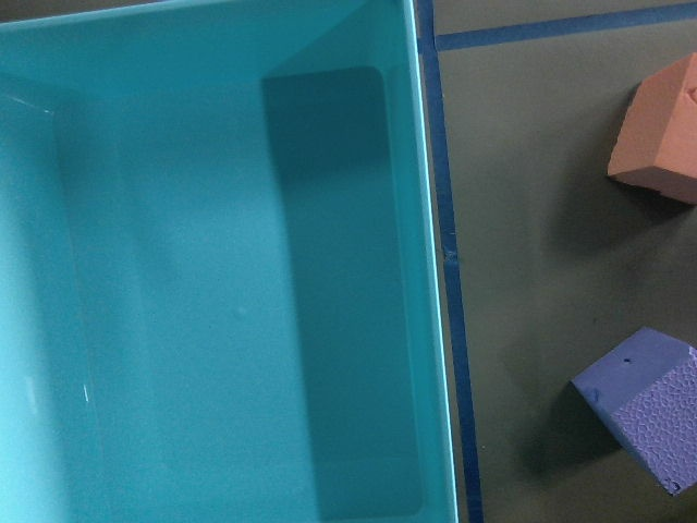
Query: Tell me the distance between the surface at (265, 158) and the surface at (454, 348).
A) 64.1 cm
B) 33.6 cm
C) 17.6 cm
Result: C
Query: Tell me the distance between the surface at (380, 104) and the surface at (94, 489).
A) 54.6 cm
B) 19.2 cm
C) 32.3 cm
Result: C
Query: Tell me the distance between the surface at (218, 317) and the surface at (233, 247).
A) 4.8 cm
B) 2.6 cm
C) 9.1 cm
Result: A
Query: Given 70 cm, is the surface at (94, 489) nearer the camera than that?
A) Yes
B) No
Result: A
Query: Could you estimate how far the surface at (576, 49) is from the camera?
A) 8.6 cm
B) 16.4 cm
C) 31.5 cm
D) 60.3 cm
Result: C
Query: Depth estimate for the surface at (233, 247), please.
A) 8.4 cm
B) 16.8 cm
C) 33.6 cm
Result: C
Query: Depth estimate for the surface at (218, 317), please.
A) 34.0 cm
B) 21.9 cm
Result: A
